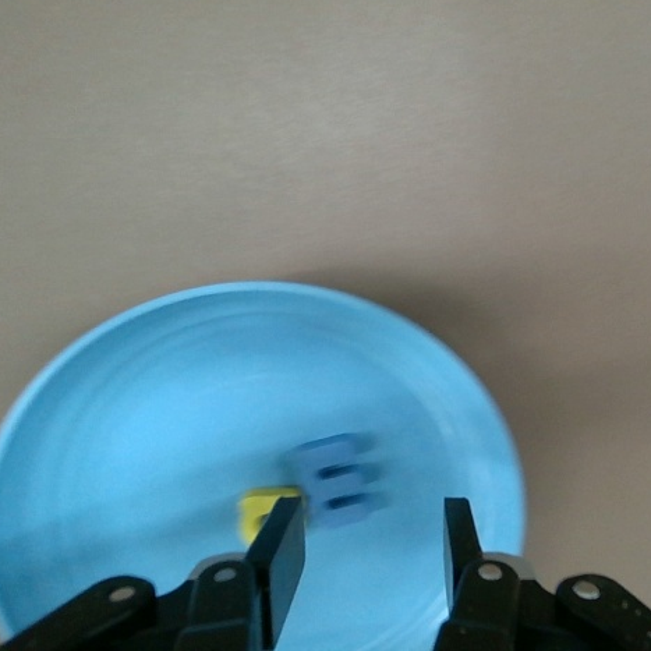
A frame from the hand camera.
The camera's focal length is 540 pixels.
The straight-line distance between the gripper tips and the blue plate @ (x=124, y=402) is 10.7cm.
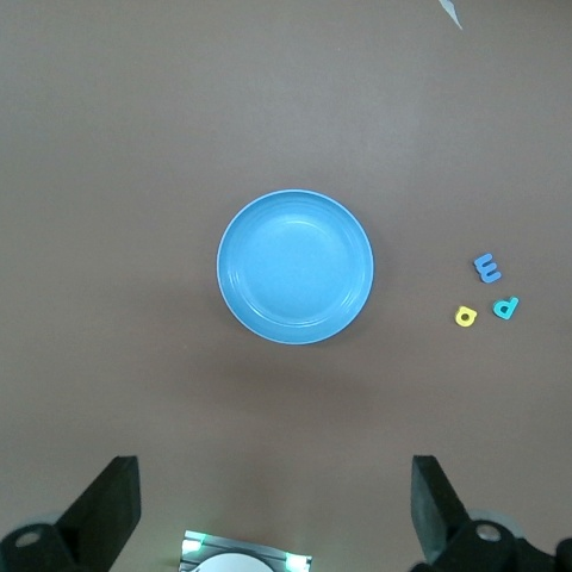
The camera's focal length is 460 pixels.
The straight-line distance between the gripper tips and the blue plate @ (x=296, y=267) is 44.6cm.
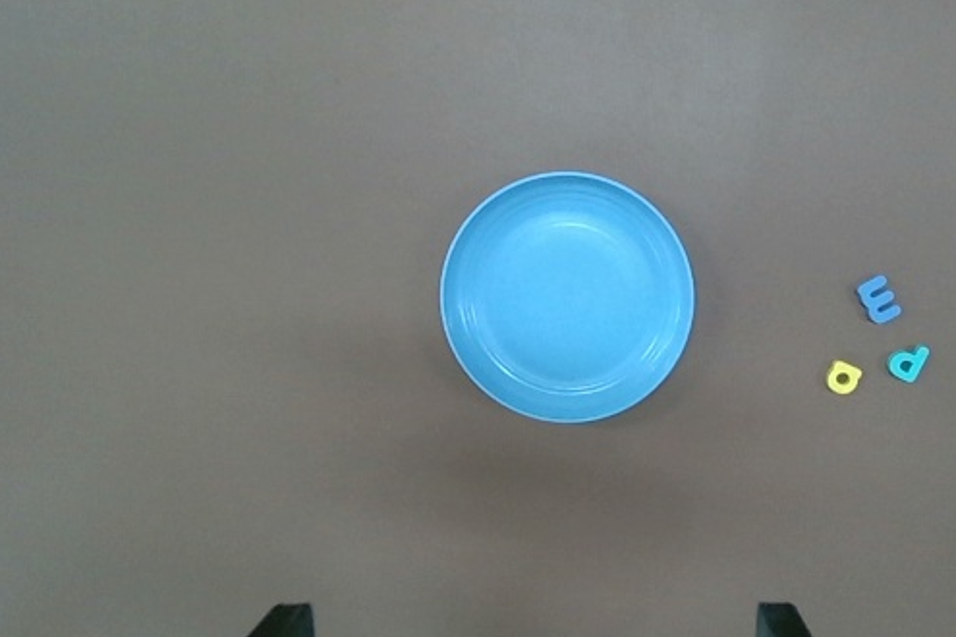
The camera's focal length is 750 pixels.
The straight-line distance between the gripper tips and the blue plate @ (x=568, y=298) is 44.6cm.
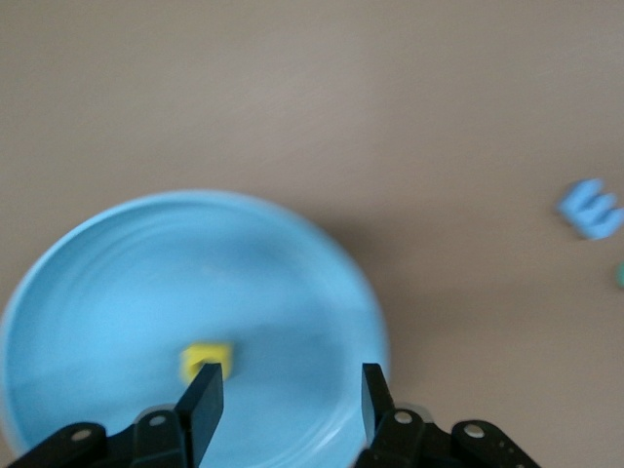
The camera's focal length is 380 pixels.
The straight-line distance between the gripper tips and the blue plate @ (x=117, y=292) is 10.9cm.
